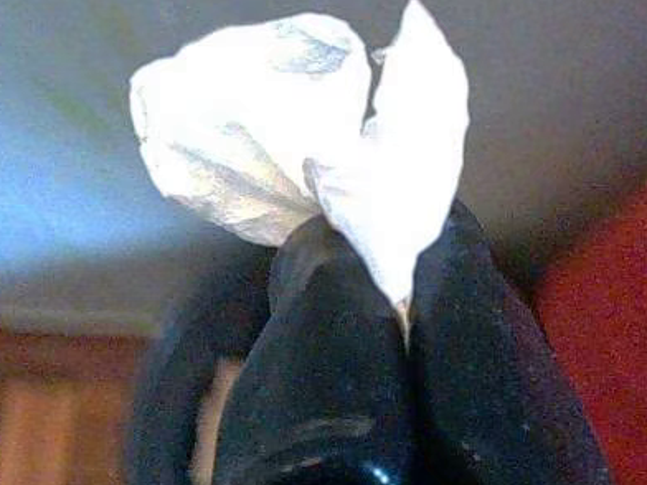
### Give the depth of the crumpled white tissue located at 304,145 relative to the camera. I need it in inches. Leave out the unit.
3.2

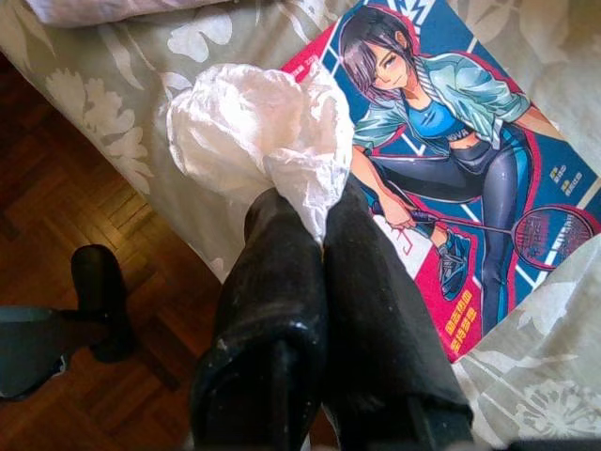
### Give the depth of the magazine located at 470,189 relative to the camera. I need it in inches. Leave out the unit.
8.1

